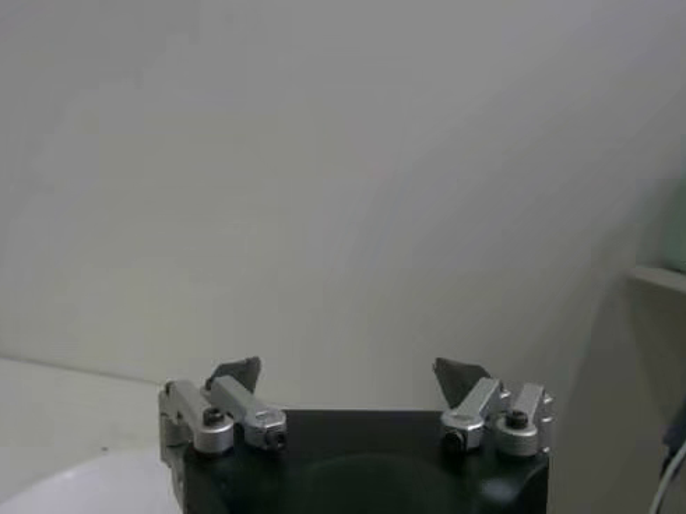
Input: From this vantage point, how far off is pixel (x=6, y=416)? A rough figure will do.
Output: Roughly 47 cm from the viewpoint.
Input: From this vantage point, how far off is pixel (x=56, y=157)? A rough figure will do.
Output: Roughly 55 cm from the viewpoint.
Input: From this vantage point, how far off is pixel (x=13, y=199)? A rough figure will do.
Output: Roughly 56 cm from the viewpoint.
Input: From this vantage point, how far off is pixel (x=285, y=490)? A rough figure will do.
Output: Roughly 12 cm from the viewpoint.
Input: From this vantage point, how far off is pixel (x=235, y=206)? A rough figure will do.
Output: Roughly 57 cm from the viewpoint.
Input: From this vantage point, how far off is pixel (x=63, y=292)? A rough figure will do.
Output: Roughly 58 cm from the viewpoint.
